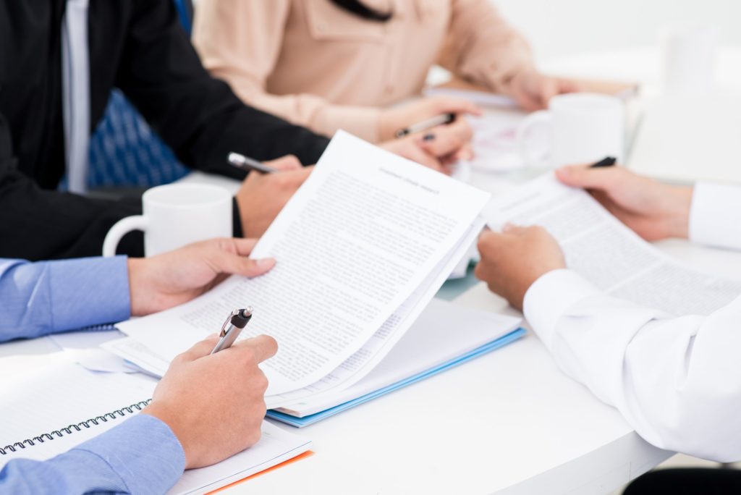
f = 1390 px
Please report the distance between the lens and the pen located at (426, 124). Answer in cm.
173.6 centimetres
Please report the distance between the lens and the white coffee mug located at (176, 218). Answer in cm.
129.5 centimetres
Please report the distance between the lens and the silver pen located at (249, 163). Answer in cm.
142.3 centimetres
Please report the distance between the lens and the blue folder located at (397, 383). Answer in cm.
114.6 centimetres
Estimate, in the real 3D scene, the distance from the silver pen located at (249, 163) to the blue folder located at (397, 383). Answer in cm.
37.1 centimetres
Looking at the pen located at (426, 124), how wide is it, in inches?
0.4 inches
